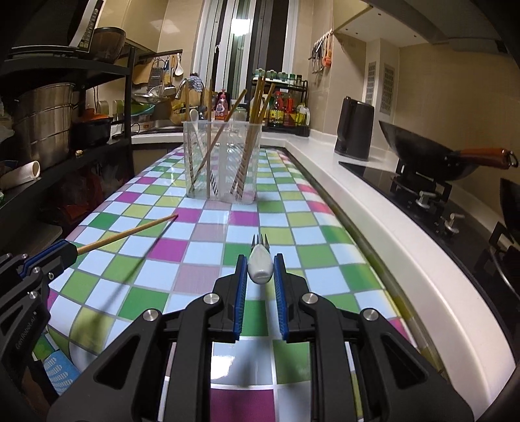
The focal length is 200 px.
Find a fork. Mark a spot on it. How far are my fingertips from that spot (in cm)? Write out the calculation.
Where the fingertips would meet: pixel (261, 267), depth ~ 12.9 cm
Fork: pixel (259, 263), depth ~ 12.2 cm
Ahead = object depth - fingertip depth = 12.2 - 12.9 = -0.7 cm
Right of the fingertips ~ -0.1 cm
Down from the fingertips ~ -0.5 cm
Total distance = sqrt(ahead**2 + right**2 + down**2) = sqrt((-0.7)**2 + (-0.1)**2 + (-0.5)**2) = 0.9 cm
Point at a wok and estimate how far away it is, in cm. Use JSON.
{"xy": [426, 157], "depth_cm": 33.6}
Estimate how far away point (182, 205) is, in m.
0.359
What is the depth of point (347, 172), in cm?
49.1
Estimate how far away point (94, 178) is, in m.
0.651
